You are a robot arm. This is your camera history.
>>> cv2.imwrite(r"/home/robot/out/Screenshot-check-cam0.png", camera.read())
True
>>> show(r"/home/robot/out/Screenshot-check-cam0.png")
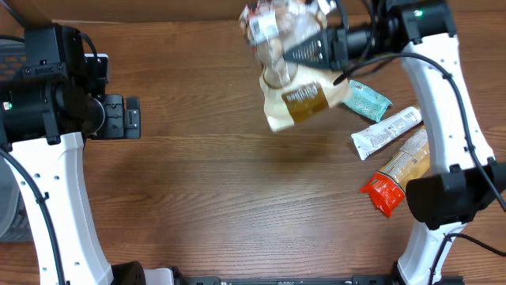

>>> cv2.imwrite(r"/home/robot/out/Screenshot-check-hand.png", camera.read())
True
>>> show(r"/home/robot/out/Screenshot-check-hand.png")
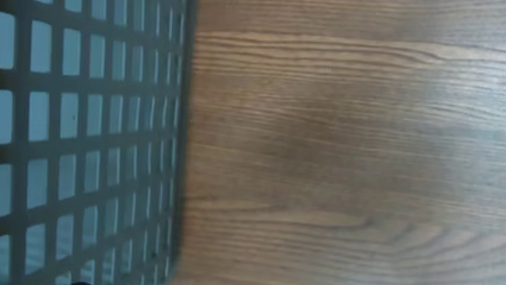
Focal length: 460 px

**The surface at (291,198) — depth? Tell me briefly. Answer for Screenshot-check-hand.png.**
The surface at (291,198) is at a depth of 44.1cm.

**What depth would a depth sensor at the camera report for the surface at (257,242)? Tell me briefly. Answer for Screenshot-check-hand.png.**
The depth of the surface at (257,242) is 45.8cm.

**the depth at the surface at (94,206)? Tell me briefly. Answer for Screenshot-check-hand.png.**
The depth at the surface at (94,206) is 33.7cm.

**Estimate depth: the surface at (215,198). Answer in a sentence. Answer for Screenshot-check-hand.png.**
The distance between the lens and the surface at (215,198) is 47.3cm.

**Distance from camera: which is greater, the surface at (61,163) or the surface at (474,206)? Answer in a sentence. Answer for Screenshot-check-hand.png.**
Depth comparison of the surface at (61,163) and the surface at (474,206): the farther is the surface at (474,206).

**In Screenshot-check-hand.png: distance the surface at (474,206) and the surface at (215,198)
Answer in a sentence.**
The Euclidean distance from the surface at (474,206) to the surface at (215,198) measures 25.1cm.

